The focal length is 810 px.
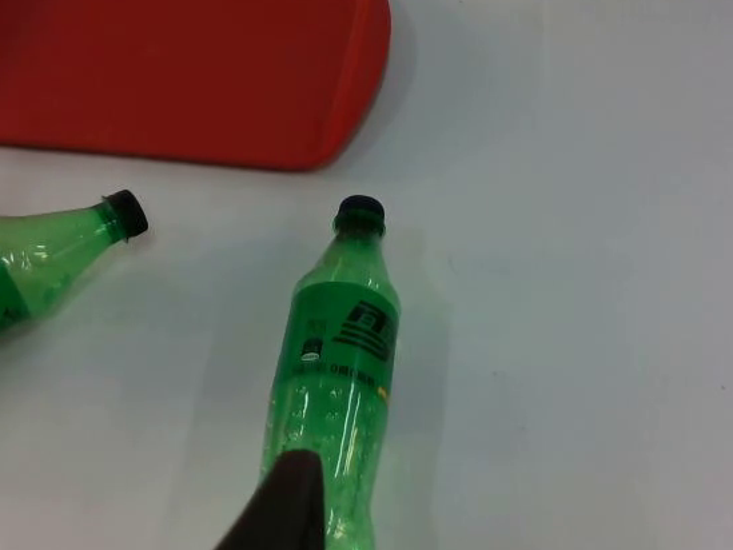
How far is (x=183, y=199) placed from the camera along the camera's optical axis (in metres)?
0.553

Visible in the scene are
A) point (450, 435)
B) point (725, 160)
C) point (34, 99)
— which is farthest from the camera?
point (34, 99)

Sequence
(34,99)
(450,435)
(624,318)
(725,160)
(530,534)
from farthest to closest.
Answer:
(34,99) > (725,160) > (624,318) > (450,435) > (530,534)

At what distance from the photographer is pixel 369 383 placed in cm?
39.5

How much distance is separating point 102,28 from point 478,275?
1.294 ft

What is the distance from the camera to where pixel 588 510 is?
0.408m

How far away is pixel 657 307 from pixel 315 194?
23.1cm

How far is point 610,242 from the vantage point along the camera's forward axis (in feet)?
1.726

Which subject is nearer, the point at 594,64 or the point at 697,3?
the point at 594,64

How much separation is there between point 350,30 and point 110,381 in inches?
14.40

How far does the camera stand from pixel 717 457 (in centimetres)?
42.7

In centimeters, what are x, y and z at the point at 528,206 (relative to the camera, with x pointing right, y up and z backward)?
(10.8, 4.6, -54.8)

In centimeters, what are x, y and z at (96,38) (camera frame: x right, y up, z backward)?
(-22.1, 19.4, -67.2)

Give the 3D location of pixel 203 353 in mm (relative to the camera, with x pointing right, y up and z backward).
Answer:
(-94, -45, -471)

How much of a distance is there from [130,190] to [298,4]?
0.248 m

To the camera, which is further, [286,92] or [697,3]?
[697,3]

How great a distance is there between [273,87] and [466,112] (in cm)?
14.9

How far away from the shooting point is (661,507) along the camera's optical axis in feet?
1.340

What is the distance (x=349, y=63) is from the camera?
64.2 cm

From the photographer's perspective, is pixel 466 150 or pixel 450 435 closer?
pixel 450 435

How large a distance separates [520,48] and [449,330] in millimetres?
295

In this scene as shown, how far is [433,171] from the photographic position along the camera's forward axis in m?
0.571

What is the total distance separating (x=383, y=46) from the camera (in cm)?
64.3
